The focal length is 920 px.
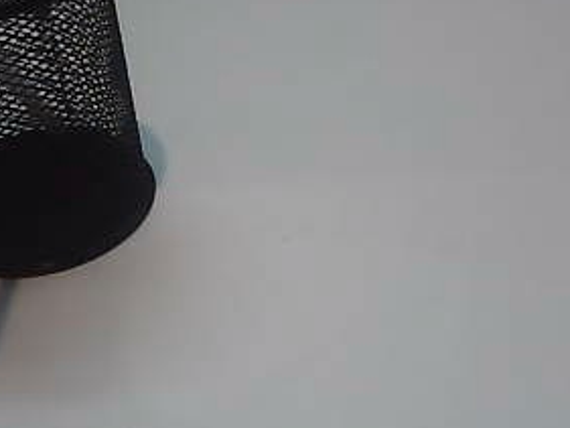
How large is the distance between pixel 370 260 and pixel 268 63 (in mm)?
138

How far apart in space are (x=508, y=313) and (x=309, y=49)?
180mm

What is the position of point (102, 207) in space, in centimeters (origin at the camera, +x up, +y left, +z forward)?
(0.2, 6.3, 31.4)

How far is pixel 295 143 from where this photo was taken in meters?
0.360

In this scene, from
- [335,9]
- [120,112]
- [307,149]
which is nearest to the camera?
[120,112]

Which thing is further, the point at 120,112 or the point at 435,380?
the point at 120,112

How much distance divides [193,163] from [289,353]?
4.16 inches

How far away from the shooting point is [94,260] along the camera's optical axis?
12.23 inches

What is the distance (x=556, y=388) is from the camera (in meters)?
0.261

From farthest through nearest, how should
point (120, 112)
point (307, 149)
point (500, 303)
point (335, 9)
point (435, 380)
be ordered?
point (335, 9) > point (307, 149) > point (120, 112) > point (500, 303) > point (435, 380)

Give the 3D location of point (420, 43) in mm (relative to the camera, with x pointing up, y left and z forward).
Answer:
(76, -60, 417)

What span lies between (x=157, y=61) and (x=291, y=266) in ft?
0.508

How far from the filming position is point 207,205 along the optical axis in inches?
13.05

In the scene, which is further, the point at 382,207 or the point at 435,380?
the point at 382,207

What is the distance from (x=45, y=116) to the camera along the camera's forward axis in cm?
28.2

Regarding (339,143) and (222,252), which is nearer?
(222,252)

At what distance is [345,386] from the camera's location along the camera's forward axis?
26.4 cm

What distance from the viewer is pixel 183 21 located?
0.447 meters

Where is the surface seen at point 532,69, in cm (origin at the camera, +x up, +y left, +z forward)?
(6.0, -10.3, 39.4)

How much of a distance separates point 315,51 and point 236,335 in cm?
17.7

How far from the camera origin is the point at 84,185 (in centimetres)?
30.7

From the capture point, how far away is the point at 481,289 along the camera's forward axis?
29.3 cm

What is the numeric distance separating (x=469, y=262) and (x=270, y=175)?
8.3 centimetres
